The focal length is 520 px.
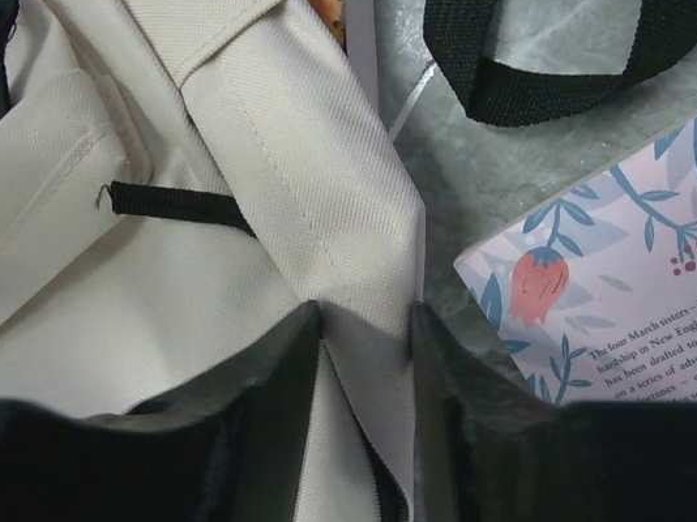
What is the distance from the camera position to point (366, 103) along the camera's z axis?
0.461 feet

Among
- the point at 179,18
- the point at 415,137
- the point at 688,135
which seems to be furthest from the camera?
the point at 415,137

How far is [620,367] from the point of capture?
14.5 cm

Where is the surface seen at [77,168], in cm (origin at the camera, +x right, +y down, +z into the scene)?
(-8.0, -2.7, 15.6)

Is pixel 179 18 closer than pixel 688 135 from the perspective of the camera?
No

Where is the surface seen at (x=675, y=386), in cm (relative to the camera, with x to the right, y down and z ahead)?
(9.4, 3.6, 14.0)

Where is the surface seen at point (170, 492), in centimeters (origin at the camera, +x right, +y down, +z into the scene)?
(-1.9, 2.5, 5.6)

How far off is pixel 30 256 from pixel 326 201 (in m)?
0.10

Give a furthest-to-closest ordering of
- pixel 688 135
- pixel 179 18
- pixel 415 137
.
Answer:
pixel 415 137, pixel 179 18, pixel 688 135

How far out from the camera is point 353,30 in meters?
0.16

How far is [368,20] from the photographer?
17.2 centimetres

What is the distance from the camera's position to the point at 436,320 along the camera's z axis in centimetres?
12.6

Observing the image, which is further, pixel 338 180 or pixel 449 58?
pixel 449 58

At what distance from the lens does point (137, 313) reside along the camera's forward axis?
17.3 centimetres

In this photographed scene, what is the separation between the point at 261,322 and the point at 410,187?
2.35 inches

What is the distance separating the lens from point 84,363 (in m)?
0.18

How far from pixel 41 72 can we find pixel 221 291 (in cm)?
8.6

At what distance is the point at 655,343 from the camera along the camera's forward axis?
140 mm

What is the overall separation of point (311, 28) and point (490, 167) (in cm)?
7.5

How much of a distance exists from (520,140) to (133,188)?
4.84 inches

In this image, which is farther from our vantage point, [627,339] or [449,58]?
[449,58]

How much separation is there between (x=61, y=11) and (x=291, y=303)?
115mm

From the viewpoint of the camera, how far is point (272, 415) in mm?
96
